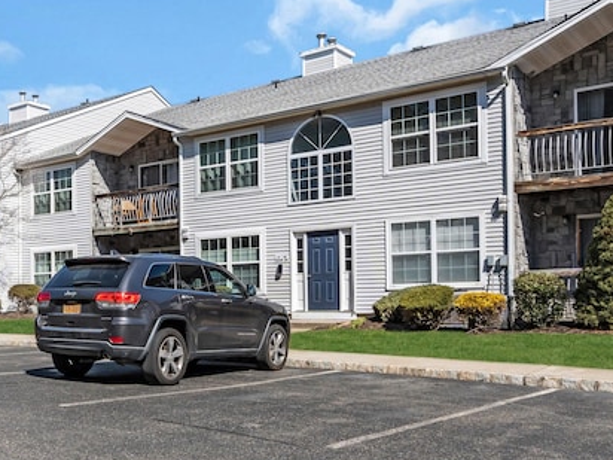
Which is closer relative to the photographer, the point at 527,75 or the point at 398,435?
the point at 398,435

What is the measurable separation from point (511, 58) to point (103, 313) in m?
11.3

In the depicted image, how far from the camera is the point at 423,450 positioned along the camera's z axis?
635 centimetres

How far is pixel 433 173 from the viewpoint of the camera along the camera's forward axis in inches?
748

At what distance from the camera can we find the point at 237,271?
23113 mm

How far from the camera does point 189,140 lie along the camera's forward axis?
2447cm

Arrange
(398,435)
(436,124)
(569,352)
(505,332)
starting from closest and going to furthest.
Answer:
(398,435)
(569,352)
(505,332)
(436,124)

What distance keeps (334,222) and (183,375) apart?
416 inches

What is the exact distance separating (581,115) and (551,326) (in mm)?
5232

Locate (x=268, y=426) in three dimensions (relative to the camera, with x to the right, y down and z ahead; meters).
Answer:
(-0.34, 1.77, 7.27)

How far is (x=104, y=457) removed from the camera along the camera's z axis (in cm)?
602

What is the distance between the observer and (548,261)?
18308mm

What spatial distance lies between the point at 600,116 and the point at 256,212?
957cm

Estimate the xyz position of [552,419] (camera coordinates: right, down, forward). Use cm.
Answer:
(243, 187, 783)

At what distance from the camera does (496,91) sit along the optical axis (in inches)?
707

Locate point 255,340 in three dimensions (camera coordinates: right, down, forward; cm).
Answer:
(-75, 162, 1180)

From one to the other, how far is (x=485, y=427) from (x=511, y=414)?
88 centimetres

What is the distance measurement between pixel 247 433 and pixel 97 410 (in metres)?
1.99

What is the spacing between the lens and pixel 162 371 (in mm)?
10139

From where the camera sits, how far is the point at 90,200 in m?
27.7

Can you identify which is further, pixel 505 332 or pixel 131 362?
pixel 505 332

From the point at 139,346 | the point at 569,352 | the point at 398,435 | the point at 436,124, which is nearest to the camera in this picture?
the point at 398,435

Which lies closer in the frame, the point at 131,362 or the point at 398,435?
the point at 398,435
